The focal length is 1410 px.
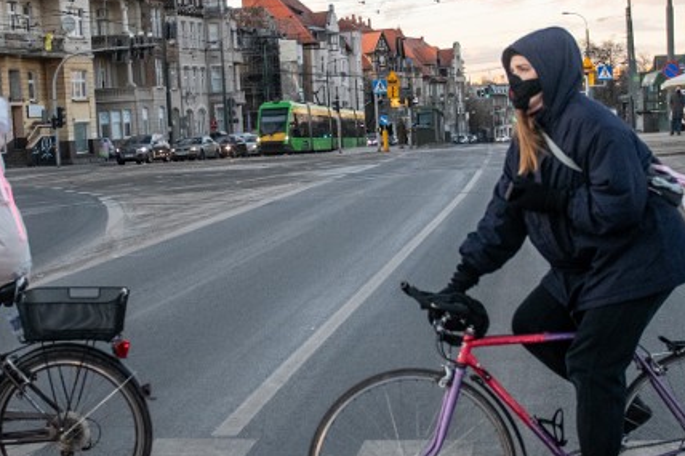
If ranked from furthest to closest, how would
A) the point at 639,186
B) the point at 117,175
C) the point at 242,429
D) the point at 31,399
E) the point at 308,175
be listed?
the point at 117,175 → the point at 308,175 → the point at 242,429 → the point at 31,399 → the point at 639,186

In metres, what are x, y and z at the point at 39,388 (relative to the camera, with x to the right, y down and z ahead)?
(-1.23, 0.65, 5.70)

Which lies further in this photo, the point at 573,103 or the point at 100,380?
the point at 100,380

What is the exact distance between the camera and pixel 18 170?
6461cm

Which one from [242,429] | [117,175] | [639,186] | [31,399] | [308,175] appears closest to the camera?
[639,186]

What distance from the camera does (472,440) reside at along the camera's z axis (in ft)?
15.8

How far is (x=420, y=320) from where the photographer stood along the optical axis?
10728 mm

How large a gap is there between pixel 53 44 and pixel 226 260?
6069cm

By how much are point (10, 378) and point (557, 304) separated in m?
2.25

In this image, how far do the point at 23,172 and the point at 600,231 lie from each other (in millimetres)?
57862

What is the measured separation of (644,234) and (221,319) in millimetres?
6776

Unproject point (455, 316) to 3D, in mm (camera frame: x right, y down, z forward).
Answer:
(382, 299, 4797)

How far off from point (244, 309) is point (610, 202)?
7372 mm

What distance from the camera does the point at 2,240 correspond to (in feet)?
18.4

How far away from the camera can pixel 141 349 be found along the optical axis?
9.84 metres

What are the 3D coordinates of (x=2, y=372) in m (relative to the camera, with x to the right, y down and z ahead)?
(-1.38, 0.58, 5.69)

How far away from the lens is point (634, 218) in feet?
15.0

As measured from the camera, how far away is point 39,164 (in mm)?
74536

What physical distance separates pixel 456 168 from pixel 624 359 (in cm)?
3383

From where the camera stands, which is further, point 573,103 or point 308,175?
point 308,175

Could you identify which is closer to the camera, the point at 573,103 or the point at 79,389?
the point at 573,103

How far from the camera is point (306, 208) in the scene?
23986 millimetres

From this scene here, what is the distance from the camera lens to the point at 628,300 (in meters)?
4.67
